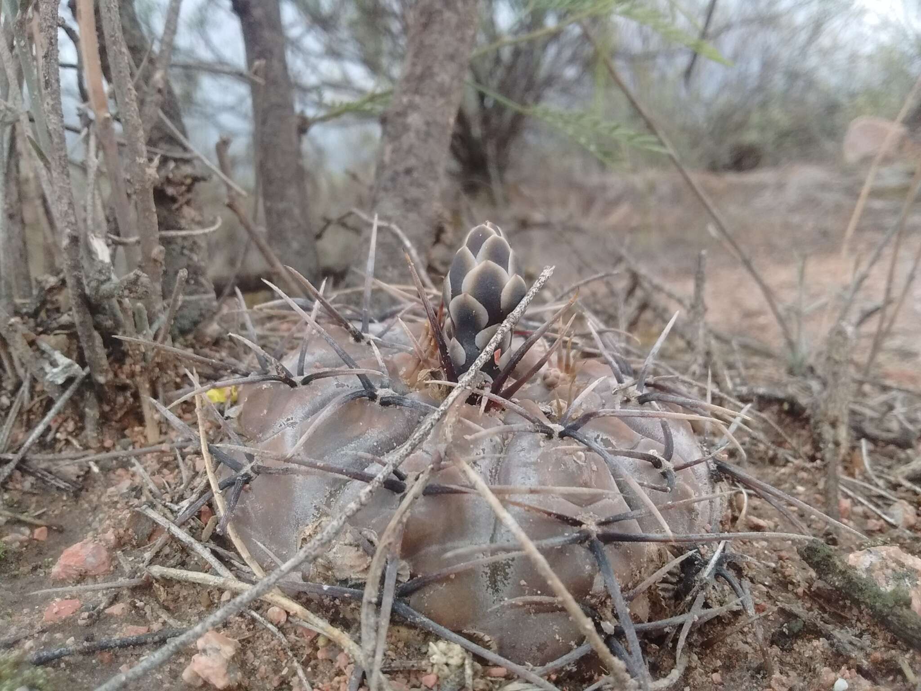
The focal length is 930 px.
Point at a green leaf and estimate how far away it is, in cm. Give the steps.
Pixel: (584, 128)
Edges: (471, 84), (665, 152)
Size in the image = sqrt((665 - 471)^2 + (152 - 84)^2) = 206 px
True size: about 7.9 cm
Depth = focal length * true size / size in the image = 930 * 7.9 / 206 = 35.7 cm
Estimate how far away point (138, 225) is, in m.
0.224
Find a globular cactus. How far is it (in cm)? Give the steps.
Pixel: (498, 432)
Edges: (240, 417), (723, 506)
Size in the image = sqrt((723 - 240)^2 + (506 - 417)^2) = 491 px
True size: about 10.1 cm
Depth = focal length * true size / size in the image = 930 * 10.1 / 491 = 19.1 cm
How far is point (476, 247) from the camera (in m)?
0.193
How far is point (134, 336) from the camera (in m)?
0.227
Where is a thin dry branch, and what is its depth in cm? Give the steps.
Pixel: (695, 190)
Edges: (582, 21), (795, 350)
Size in the image = sqrt((795 - 582)^2 + (350 - 21)^2) = 392 px
True size: about 13.3 cm
Depth = focal length * true size / size in the image = 930 * 13.3 / 392 = 31.6 cm
